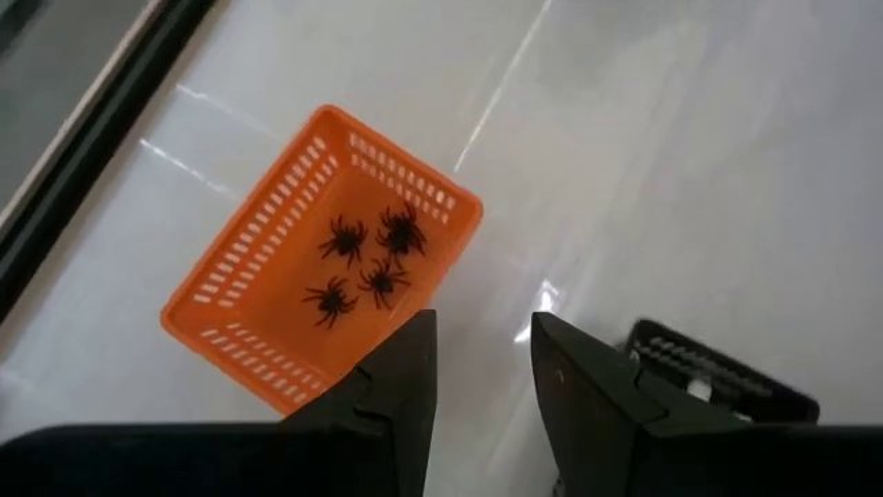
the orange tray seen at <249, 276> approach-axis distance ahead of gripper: 0.16 m
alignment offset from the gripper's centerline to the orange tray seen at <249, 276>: 0.13 m to the left, 0.05 m down
